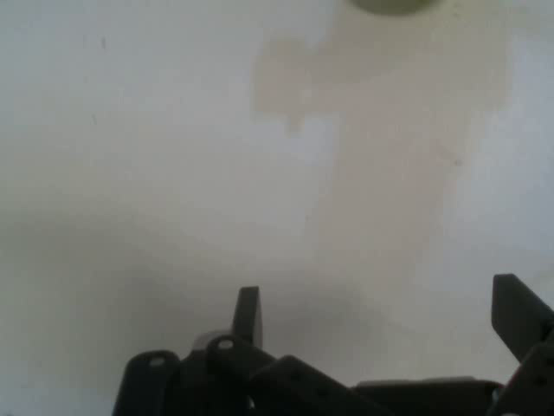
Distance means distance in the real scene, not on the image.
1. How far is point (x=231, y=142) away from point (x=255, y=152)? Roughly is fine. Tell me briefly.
My estimate is 2 cm.
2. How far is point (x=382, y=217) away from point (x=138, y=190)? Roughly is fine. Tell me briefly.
My estimate is 16 cm.
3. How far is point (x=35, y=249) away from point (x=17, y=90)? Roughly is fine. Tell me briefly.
My estimate is 11 cm.
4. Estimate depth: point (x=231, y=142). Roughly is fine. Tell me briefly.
Depth: 35 cm.
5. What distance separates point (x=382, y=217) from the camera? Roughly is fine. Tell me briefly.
It's 34 cm away.
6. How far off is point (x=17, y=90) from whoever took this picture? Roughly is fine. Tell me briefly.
The depth is 36 cm.
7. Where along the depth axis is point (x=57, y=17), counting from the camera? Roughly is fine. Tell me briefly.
Approximately 36 cm.
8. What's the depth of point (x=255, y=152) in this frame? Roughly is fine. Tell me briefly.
I'd say 35 cm.
